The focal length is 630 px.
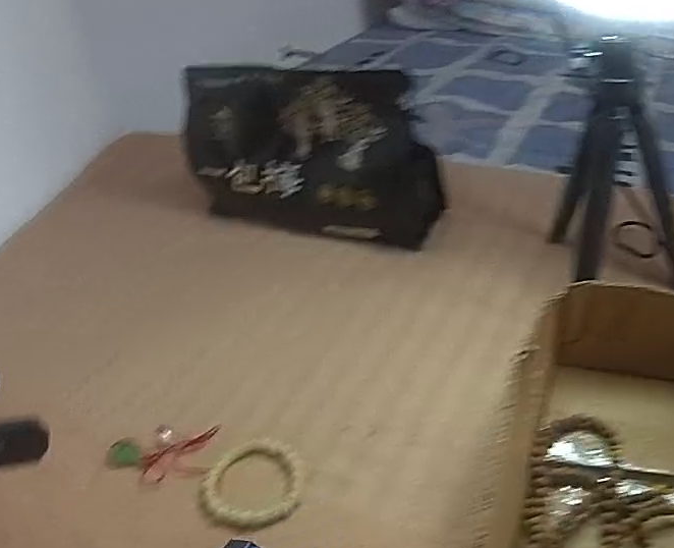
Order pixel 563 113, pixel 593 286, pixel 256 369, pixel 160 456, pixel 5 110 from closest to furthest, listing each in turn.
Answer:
pixel 593 286, pixel 160 456, pixel 256 369, pixel 5 110, pixel 563 113

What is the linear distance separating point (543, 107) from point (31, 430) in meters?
0.725

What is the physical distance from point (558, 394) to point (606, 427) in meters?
0.040

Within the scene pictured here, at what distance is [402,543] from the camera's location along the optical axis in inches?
11.42

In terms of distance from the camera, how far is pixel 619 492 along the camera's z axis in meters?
0.279

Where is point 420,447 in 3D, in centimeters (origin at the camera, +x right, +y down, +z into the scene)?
(4.6, 9.7, 34.0)

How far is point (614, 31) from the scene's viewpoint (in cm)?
33.6

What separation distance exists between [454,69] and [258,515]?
0.786 m

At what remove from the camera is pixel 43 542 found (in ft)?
1.063

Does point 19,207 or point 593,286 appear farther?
point 19,207

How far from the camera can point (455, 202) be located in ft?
1.835

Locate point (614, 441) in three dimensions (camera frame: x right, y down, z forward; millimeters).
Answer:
(148, 89, 304)

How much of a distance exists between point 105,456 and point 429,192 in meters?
0.315

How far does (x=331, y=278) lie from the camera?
488mm

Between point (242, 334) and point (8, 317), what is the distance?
0.251 meters

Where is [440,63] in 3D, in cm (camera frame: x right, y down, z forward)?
(15.0, -34.1, 96.1)

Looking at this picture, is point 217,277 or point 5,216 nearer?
point 217,277

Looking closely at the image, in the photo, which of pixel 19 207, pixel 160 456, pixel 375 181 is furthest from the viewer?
pixel 19 207

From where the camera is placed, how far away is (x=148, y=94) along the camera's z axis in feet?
2.653

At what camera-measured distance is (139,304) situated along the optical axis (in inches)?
19.74

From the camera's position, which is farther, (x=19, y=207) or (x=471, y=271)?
(x=19, y=207)

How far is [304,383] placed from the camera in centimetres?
39.8

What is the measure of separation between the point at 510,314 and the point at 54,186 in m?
0.568
